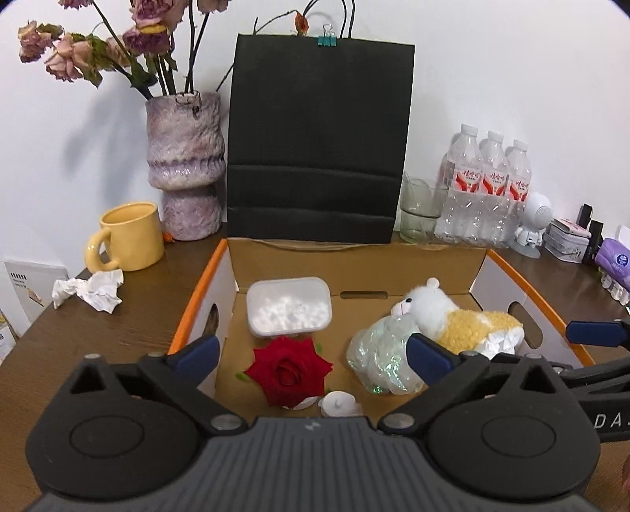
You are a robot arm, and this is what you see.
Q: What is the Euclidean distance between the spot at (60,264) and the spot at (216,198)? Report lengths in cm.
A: 60.9 cm
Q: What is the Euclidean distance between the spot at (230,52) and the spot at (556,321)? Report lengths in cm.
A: 61.0 cm
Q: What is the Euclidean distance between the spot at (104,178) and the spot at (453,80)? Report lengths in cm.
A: 75.0 cm
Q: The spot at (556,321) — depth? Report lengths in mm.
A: 211 mm
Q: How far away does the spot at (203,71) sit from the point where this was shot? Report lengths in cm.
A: 42.3 cm
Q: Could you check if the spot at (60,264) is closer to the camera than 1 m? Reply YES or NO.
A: YES
